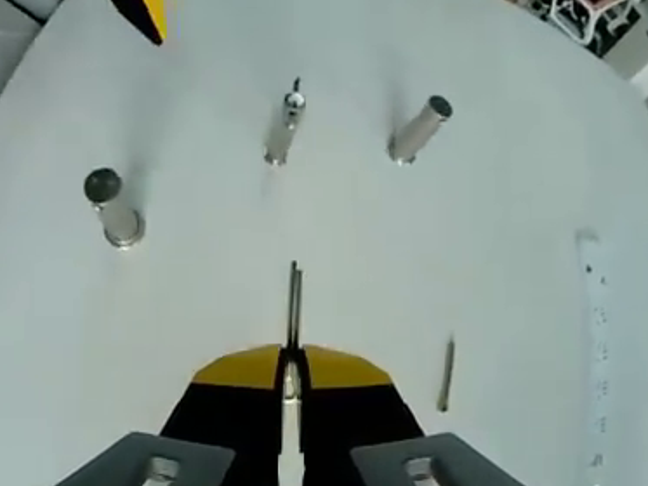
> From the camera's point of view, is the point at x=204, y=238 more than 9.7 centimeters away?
Yes
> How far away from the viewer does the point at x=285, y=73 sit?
~28.2 centimeters
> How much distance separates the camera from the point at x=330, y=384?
~9.1 centimeters
